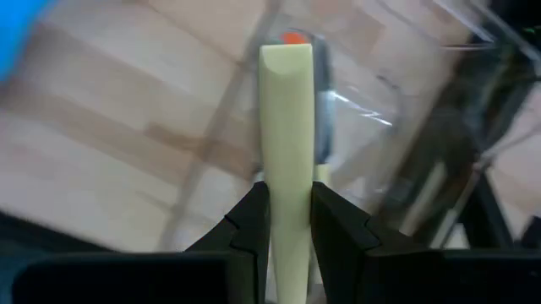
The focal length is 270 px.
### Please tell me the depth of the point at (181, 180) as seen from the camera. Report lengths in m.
0.230 metres

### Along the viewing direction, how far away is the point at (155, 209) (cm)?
23.0 centimetres

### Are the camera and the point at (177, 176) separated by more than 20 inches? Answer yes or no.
no

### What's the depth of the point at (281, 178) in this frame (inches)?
3.8 inches

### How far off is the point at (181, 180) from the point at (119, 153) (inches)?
2.1 inches

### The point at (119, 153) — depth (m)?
0.217 metres

